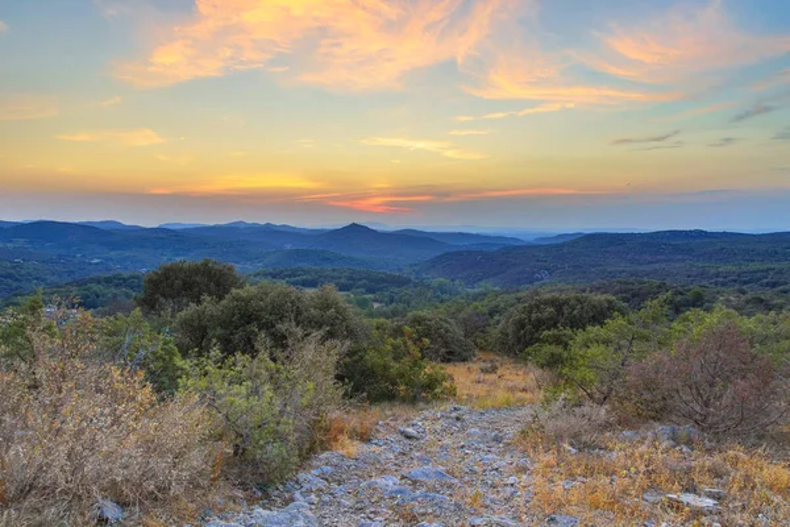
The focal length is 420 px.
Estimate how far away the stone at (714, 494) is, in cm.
533.2
